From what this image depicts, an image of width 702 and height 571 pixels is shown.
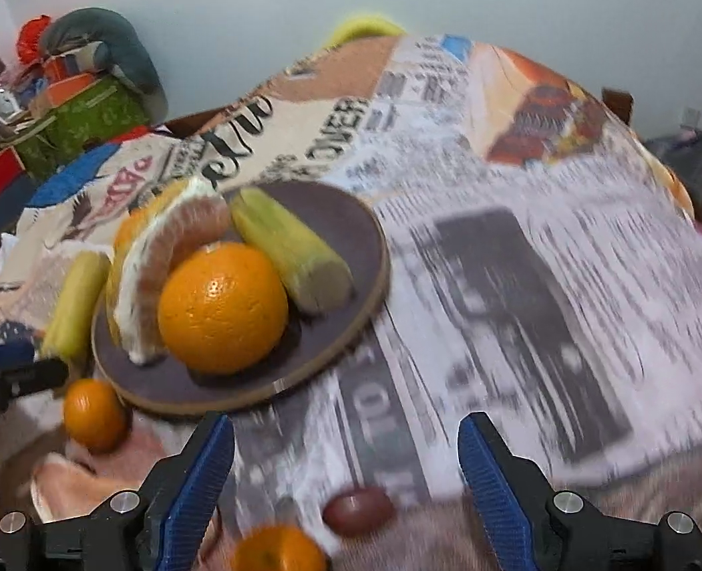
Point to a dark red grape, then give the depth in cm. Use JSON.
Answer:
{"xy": [359, 511], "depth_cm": 13.4}

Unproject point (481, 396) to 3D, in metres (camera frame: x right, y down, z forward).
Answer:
(0.058, 0.049, 0.173)

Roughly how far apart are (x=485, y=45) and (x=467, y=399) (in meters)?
0.597

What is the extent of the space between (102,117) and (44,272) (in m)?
1.397

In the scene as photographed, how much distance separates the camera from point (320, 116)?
48.6 centimetres

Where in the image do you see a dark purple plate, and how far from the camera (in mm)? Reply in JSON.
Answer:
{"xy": [355, 251], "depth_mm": 243}

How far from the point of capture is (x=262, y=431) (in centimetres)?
17.6

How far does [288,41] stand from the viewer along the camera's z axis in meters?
1.319

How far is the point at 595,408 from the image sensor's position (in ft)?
0.553

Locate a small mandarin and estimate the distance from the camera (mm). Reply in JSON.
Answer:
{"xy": [278, 567], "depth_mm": 112}

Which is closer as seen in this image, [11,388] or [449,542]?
[449,542]

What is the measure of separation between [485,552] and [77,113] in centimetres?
170.7

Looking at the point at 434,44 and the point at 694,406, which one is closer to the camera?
the point at 694,406

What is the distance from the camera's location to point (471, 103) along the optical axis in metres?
0.461

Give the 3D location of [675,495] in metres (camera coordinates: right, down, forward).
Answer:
(0.153, 0.093, 0.129)

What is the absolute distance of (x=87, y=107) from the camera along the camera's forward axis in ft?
4.108

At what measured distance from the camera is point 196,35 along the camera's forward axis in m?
1.324

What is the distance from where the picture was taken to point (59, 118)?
3.796 feet

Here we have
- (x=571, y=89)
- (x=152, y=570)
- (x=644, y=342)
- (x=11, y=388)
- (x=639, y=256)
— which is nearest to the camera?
(x=152, y=570)

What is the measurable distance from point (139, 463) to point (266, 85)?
0.611 m
